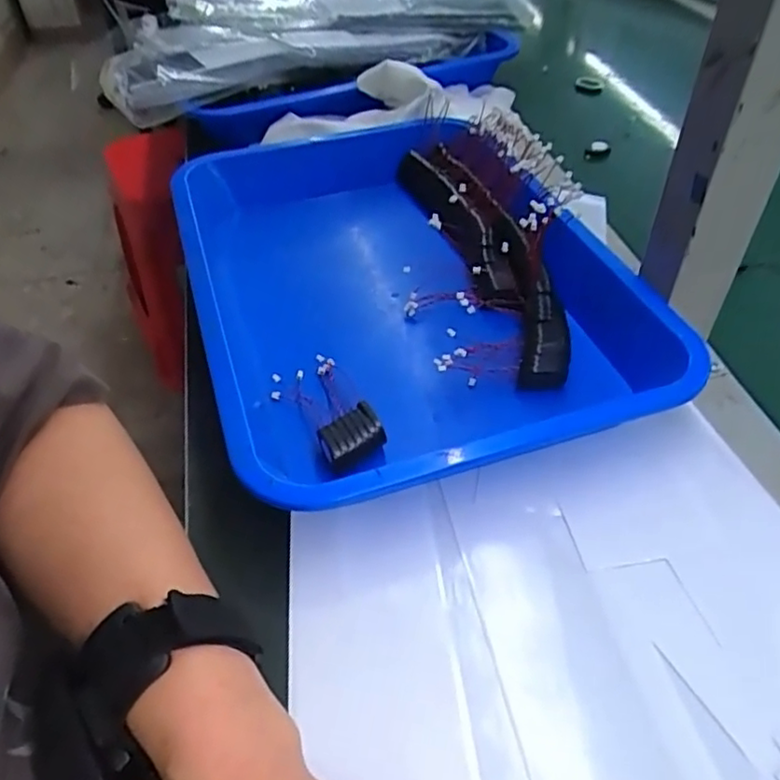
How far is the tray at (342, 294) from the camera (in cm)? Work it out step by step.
Opposite edges: (226, 446), (702, 338)
Actual span ≈ 34.5 cm
Apparent span = √((702 − 226)² + (446 − 338)²) = 488 px
Focal length ≈ 650 px
Depth = focal length × actual span / apparent span = 650 × 34.5 / 488 = 46.0 cm
